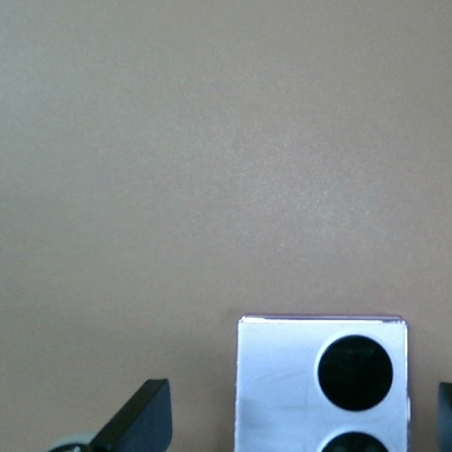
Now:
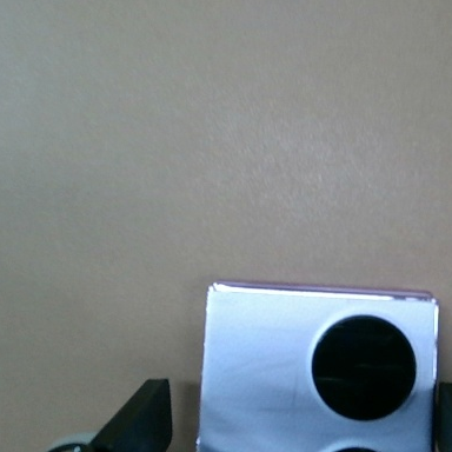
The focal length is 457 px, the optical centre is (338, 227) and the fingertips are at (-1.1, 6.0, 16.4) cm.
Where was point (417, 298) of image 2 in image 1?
[391, 320]
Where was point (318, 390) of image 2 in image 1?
[323, 391]
